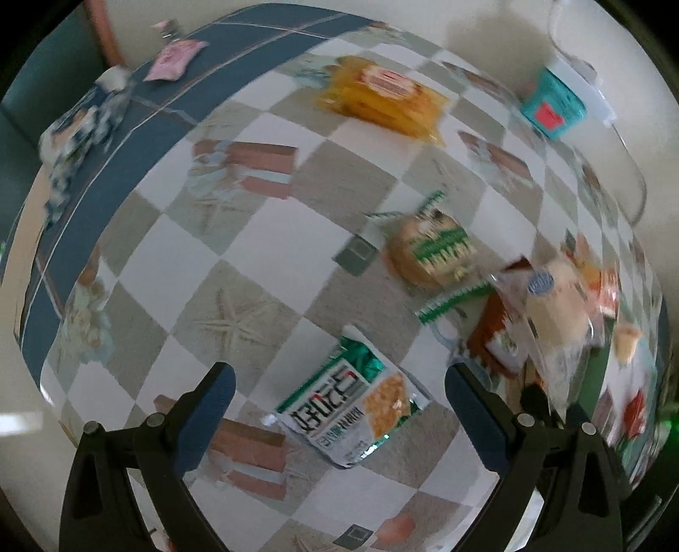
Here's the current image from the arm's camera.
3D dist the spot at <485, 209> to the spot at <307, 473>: 9.4 in
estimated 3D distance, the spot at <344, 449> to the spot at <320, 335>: 2.7 in
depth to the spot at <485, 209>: 7.3 in
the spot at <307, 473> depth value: 5.3 in
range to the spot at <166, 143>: 6.7 in
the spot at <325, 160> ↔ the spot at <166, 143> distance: 5.9 in
